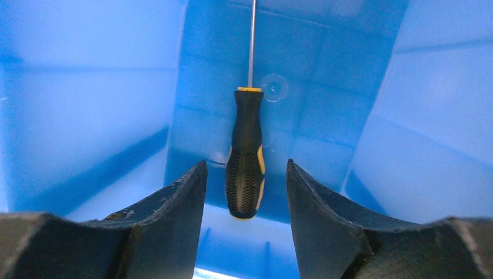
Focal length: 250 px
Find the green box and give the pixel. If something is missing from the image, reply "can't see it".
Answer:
can't see it
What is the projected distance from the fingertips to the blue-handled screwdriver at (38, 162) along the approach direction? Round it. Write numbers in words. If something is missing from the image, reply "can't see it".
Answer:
can't see it
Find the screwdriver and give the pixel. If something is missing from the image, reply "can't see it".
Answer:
(246, 156)
